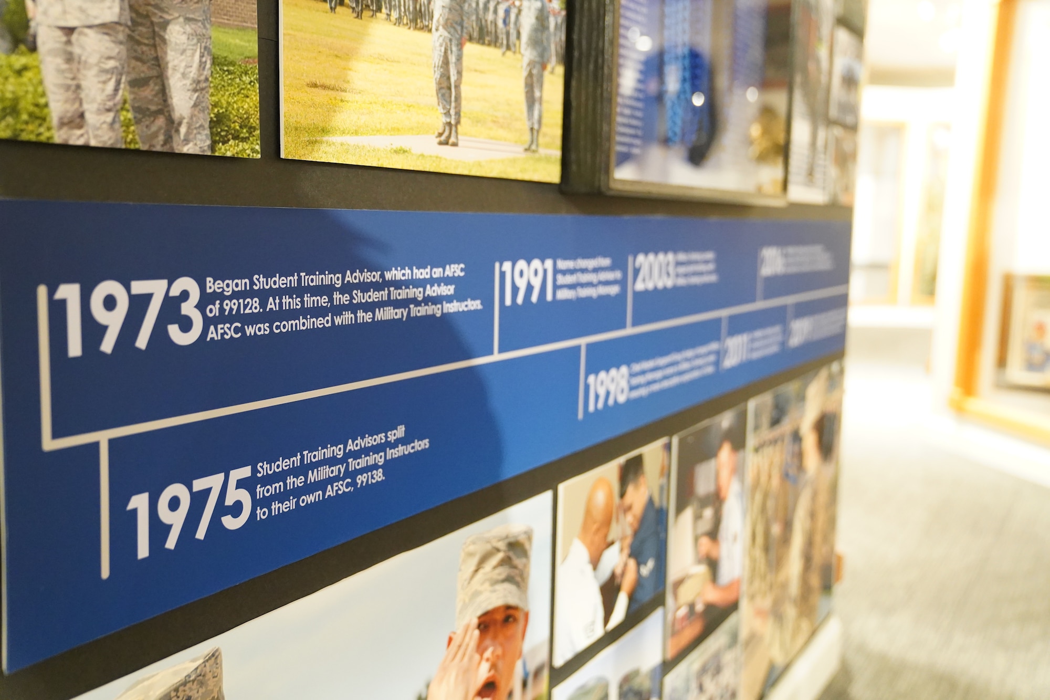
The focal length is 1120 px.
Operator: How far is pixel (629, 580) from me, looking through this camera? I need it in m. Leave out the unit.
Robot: 1.41
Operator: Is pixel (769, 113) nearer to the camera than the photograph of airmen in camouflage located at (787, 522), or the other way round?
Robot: pixel (769, 113)
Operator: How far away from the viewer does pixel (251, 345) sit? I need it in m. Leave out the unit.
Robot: 0.94
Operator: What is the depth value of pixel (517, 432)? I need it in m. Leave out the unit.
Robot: 1.19
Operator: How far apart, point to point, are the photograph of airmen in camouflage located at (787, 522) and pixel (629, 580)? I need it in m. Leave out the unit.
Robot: 0.58
